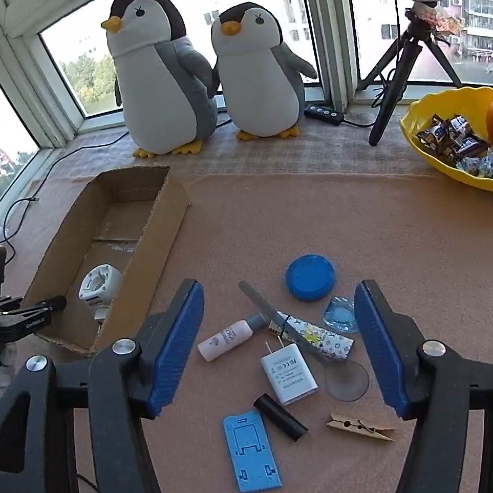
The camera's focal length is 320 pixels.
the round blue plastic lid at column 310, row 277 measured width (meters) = 0.050
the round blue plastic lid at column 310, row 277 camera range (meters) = 0.315
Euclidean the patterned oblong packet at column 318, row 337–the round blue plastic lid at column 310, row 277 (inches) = 2.5
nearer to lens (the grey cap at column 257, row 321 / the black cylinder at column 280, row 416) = black cylinder
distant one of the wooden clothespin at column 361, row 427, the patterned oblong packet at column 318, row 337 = patterned oblong packet
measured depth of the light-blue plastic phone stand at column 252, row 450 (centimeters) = 21.6
